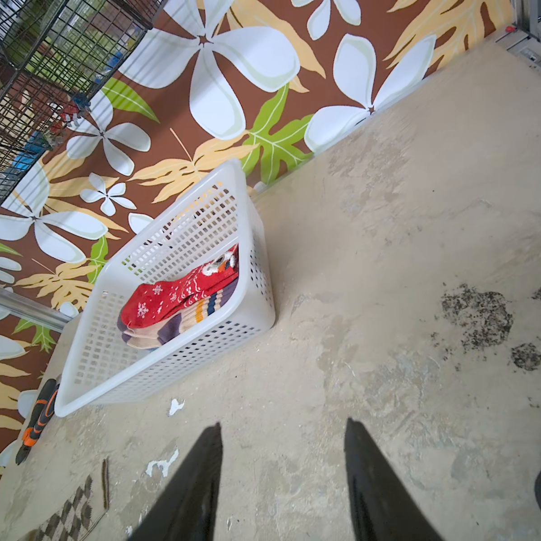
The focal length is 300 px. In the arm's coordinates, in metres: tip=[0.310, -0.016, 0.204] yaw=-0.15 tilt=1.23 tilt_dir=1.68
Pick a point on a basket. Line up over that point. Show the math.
Basket: at (217, 198)
Going straight down, the gripper lands at: (438, 497)
Offset right in the image ≈ -0.205 m
Offset up in the image ≈ 0.368 m
Image right, in the arm's axes = (cos(yaw), sin(yaw)) = (cos(-0.15), sin(-0.15)) = (0.989, -0.149)
Image up, in the arm's axes = (-sin(yaw), cos(yaw)) = (0.149, 0.989)
Move = offset right × image right + offset up × image up = -0.205 × (0.989, -0.149) + 0.368 × (0.149, 0.989) = (-0.148, 0.394) m
Target = tip + move = (0.310, -0.016) + (-0.148, 0.394) = (0.162, 0.378) m
Length of the move = √((-0.148)² + 0.394²) = 0.421 m
Lined up to begin with (within 0.02 m)? 0.421 ≥ 0.02, so no
